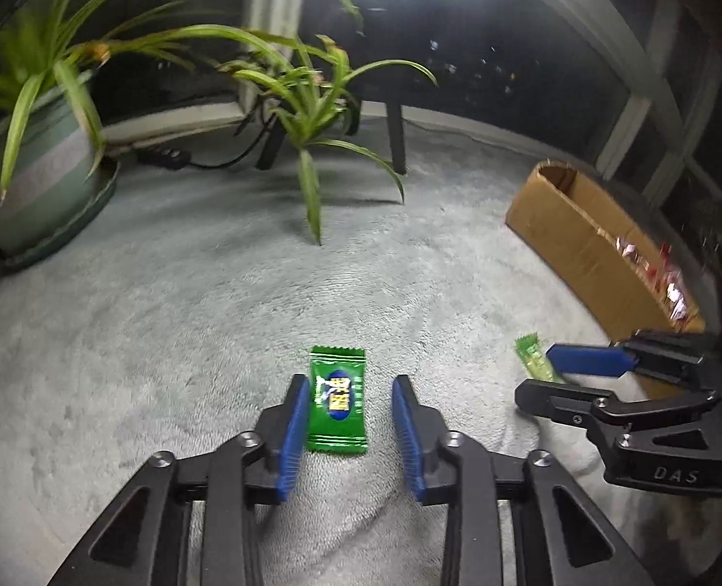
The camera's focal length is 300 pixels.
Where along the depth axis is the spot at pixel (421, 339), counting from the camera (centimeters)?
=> 15
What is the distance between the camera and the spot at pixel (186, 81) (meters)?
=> 0.24
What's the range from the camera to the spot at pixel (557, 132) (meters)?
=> 0.50
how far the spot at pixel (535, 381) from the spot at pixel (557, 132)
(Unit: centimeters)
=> 66
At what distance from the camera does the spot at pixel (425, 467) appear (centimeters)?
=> 7
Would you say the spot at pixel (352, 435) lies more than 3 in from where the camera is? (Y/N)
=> Y.
